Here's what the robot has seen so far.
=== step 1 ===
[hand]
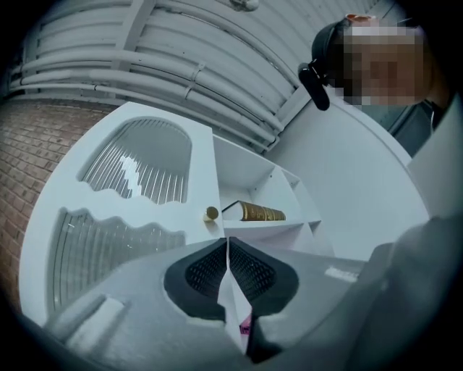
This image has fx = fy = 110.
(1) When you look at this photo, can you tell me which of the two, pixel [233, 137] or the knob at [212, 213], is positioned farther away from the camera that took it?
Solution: pixel [233, 137]
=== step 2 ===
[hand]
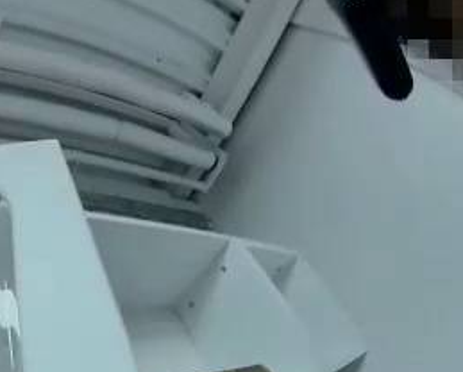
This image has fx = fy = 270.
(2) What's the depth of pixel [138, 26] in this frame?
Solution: about 120.3 cm
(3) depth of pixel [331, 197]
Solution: about 116.7 cm
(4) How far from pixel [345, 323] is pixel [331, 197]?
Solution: about 57.7 cm
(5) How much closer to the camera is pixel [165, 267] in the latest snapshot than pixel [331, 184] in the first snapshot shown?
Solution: 22.7 cm
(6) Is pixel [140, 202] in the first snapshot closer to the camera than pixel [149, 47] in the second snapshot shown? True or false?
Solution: true
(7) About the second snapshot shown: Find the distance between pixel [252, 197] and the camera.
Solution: about 139.4 cm
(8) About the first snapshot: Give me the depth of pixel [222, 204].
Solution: about 52.8 cm
